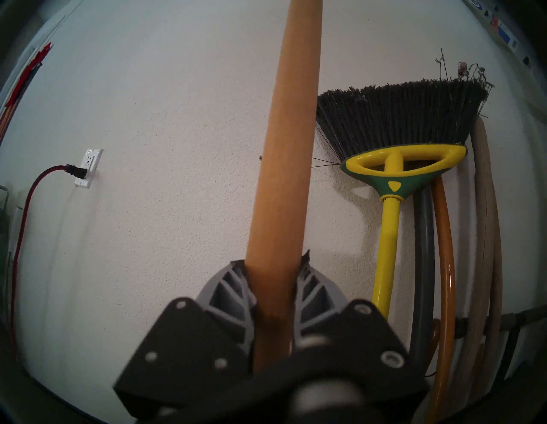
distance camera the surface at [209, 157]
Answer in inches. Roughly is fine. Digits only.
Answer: 18
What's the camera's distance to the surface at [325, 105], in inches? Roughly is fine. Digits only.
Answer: 15
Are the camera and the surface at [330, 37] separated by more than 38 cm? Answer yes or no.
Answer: Yes
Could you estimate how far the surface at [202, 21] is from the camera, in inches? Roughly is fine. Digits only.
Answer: 23
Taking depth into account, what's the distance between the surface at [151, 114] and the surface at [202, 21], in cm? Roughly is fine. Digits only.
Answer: 38
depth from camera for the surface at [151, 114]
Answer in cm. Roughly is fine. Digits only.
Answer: 50
